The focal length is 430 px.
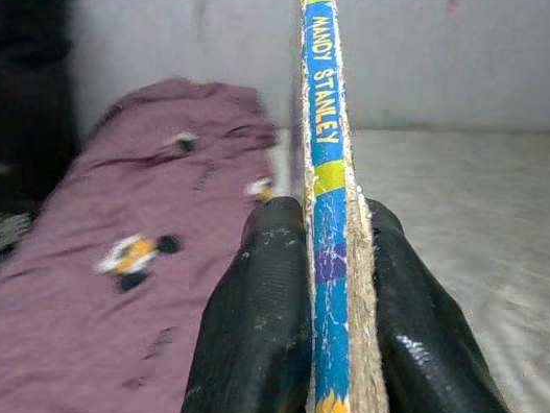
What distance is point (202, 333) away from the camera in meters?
0.07

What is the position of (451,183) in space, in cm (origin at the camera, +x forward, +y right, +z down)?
(102.0, 43.4, -5.8)

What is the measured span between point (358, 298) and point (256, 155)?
1.01 metres

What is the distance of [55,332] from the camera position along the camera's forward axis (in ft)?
1.92

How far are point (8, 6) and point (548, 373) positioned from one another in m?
1.13

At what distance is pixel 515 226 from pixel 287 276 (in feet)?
3.05

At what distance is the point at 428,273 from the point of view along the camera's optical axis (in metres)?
0.07

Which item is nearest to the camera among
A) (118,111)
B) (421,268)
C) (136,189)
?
(421,268)

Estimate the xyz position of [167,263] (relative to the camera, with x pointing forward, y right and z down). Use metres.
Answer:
(0.704, -0.176, 0.093)

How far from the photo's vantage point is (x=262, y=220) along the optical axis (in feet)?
0.26

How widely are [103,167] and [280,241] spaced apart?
3.194ft

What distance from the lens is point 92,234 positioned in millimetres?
780

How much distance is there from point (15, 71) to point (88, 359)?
2.253 feet

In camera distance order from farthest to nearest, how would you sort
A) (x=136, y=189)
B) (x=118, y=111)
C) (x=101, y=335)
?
(x=118, y=111) → (x=136, y=189) → (x=101, y=335)

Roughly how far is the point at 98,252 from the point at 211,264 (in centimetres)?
20.0

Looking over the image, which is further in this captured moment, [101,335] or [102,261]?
[102,261]

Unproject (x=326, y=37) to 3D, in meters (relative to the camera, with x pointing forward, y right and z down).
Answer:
(0.106, 0.013, -0.044)

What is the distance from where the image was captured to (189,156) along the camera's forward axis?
1.02 meters

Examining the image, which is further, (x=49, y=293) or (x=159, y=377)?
(x=49, y=293)

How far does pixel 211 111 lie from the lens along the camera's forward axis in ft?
3.83

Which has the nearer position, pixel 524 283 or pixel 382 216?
pixel 382 216

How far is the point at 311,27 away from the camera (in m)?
0.11

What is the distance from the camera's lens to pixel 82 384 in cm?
50.6
